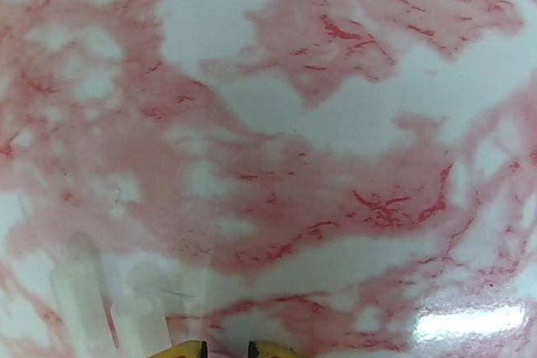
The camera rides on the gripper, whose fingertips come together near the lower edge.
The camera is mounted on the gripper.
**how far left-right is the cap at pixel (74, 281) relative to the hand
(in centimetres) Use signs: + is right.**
-5.3

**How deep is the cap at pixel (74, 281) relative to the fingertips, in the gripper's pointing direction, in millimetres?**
20

